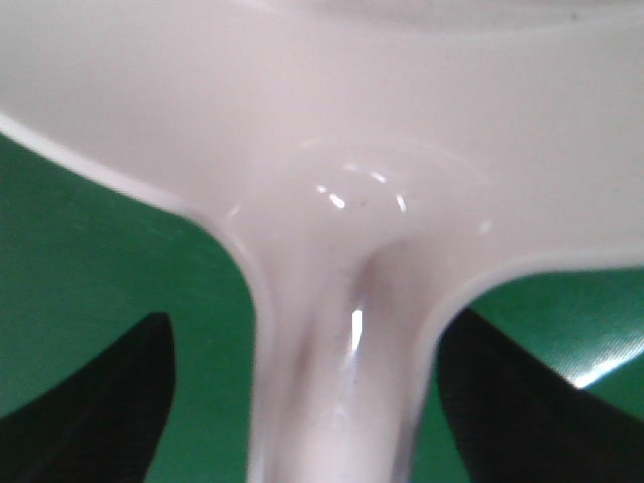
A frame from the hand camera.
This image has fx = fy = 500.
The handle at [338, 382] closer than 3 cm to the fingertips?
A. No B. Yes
B
